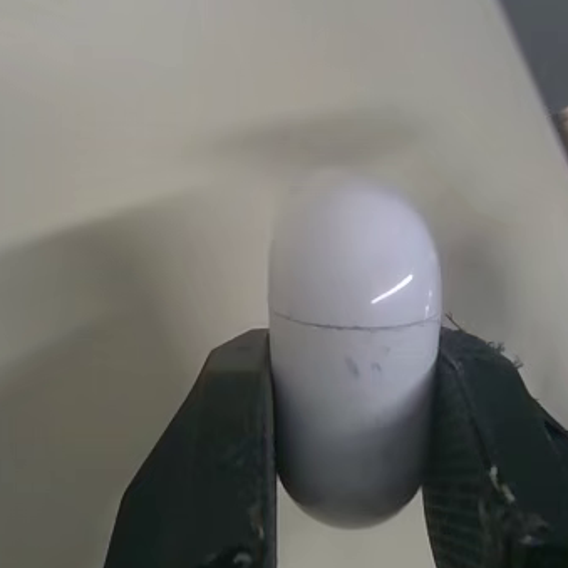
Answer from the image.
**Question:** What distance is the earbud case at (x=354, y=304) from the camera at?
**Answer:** 7.4 cm

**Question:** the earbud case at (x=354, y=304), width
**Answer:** 2.0 cm

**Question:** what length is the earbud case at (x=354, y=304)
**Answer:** 4.3 cm

